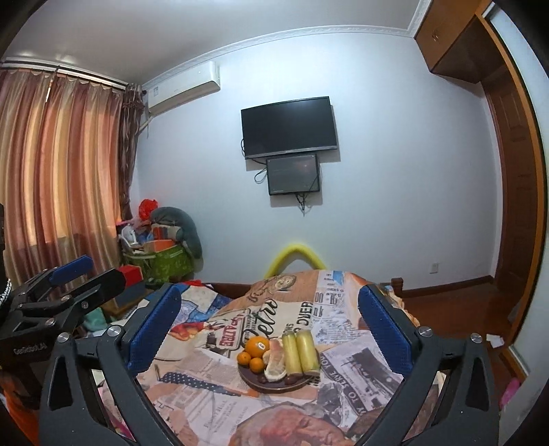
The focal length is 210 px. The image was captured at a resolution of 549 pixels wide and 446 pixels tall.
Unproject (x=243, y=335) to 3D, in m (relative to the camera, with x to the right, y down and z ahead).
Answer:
(-0.073, 0.318, 0.565)

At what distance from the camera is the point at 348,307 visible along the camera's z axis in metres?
0.680

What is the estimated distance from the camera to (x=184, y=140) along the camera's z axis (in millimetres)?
1831

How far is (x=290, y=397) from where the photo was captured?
1.055 ft

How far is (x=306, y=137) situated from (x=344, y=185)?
18.28 inches

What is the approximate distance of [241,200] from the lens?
1.777m

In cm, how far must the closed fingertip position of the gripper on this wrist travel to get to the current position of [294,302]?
65.5

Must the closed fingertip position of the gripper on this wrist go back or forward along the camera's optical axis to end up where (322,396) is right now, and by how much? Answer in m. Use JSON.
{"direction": "forward", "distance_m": 0.182}

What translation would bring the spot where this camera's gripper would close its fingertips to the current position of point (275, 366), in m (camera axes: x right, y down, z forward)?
(0.014, 0.269, 0.268)

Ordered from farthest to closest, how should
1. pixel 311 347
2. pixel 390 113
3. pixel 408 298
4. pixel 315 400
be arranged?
pixel 408 298 → pixel 390 113 → pixel 311 347 → pixel 315 400

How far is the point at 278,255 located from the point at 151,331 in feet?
5.612

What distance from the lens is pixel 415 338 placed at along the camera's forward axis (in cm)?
6.1

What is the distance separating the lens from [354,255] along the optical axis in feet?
5.286

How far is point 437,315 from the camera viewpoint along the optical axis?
1.169 meters

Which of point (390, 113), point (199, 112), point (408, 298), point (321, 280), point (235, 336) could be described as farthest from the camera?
point (199, 112)

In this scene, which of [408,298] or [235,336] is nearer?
[235,336]

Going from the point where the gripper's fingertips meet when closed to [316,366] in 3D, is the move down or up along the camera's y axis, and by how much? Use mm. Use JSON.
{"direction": "down", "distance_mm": 250}

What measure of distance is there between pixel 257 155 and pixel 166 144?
1.044 meters

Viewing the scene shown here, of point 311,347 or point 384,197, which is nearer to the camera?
point 311,347

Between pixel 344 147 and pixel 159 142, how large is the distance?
1.824m

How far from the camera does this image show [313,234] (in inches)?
65.76

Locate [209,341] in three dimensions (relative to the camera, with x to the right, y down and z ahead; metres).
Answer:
(-0.166, 0.317, 0.517)

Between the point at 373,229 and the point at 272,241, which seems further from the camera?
the point at 272,241

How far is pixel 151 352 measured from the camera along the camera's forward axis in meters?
0.074

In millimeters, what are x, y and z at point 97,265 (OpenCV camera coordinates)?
(-1535, 340, 1435)

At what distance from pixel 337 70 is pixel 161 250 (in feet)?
7.018

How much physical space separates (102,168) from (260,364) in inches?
82.87
